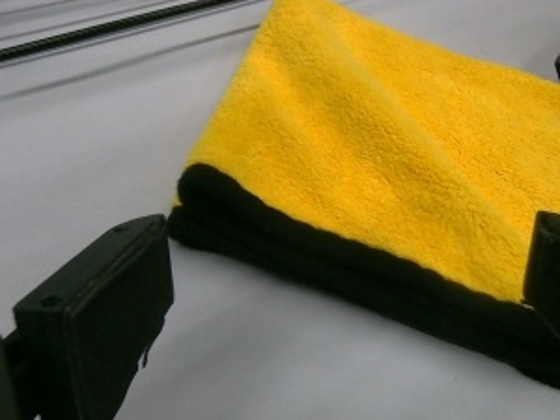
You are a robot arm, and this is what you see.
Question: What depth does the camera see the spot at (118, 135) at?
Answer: 17.1 cm

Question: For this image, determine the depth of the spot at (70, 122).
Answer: 17.2 cm

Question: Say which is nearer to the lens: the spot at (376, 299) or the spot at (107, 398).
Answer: the spot at (107, 398)

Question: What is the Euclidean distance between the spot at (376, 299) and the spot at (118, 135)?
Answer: 12.2 cm

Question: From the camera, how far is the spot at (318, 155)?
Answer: 17.0 cm

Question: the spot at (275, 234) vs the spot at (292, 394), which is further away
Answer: the spot at (275, 234)

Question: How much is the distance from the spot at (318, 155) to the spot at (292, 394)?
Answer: 9.3 cm

